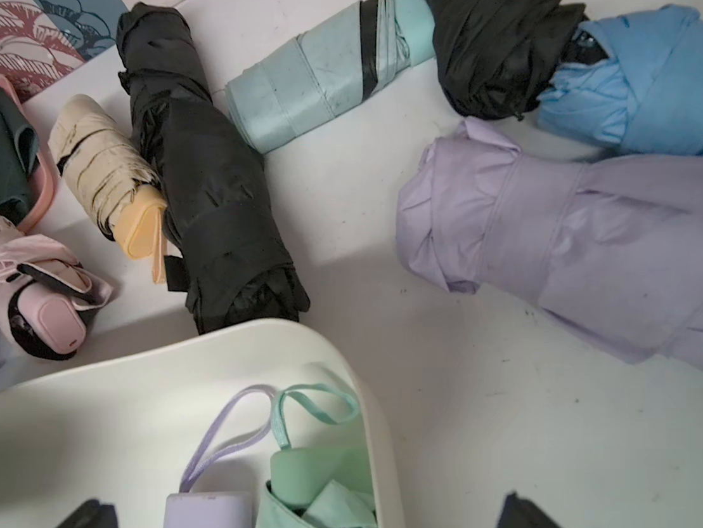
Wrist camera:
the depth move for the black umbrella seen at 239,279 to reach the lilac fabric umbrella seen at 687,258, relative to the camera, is closer
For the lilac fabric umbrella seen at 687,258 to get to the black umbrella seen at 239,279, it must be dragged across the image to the left.
